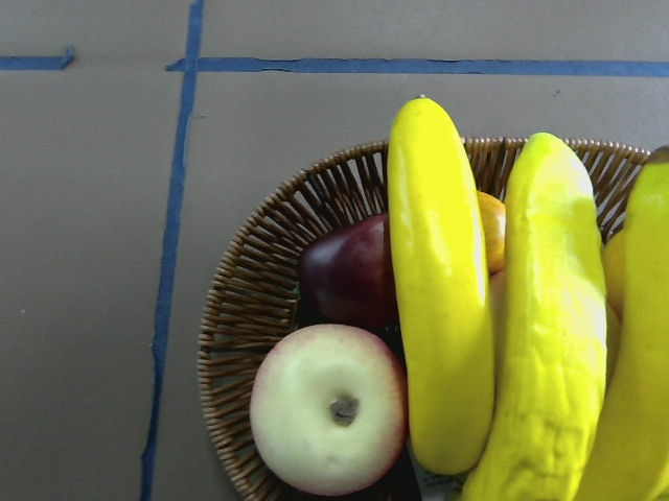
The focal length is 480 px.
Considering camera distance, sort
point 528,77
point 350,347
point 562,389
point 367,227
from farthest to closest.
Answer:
1. point 528,77
2. point 367,227
3. point 350,347
4. point 562,389

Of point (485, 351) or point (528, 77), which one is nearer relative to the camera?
point (485, 351)

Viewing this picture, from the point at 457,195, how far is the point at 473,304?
46mm

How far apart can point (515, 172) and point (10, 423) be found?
13.26 inches

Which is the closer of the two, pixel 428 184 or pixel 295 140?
pixel 428 184

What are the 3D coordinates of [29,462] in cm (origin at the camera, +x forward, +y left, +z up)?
(30.4, 19.4, -13.6)

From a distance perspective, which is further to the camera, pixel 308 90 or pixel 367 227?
pixel 308 90

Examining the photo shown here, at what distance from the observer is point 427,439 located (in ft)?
0.68

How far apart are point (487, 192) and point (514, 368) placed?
125 mm

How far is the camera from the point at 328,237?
0.834ft

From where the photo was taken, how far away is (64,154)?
0.33 meters

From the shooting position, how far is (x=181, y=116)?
1.074 feet

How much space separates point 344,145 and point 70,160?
187mm

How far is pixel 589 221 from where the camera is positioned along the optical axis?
0.646 feet

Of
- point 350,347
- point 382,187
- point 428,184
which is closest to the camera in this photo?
point 428,184

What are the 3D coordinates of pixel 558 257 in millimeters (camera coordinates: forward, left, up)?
(189, -87, -3)

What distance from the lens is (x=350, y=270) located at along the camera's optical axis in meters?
0.24

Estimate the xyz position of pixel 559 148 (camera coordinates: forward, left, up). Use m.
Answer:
(0.214, -0.099, 0.044)

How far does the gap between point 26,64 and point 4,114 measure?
3.9 centimetres

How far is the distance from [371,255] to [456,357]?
68mm

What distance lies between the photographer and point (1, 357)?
31.5 cm

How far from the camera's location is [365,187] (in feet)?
0.92

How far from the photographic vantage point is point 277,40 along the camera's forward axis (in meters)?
0.33
